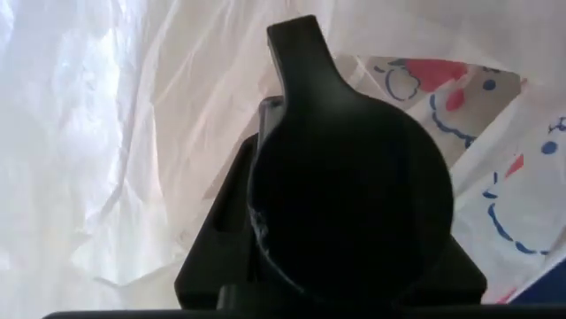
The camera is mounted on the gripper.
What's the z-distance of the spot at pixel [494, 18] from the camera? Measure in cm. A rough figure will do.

15

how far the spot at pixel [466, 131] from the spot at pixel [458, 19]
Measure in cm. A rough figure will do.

6

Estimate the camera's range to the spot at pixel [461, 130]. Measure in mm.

178

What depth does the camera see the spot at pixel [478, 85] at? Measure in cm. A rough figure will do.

17

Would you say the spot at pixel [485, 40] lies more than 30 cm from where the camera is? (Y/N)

N.

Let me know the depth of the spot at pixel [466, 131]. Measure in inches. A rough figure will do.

7

